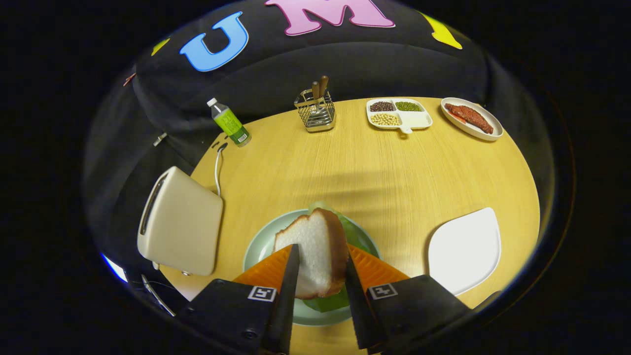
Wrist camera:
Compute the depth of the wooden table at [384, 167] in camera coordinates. 28.2 cm
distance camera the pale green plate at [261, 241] 22.7 cm
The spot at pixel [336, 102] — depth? 50.7 cm
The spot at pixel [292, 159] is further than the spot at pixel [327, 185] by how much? 8.0 cm
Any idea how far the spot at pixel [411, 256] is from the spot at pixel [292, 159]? 32.9 cm
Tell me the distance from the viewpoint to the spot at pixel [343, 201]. 26.2 cm
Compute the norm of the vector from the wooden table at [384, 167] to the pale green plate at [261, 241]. 25.8 cm
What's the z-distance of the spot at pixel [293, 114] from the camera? 56.2 cm
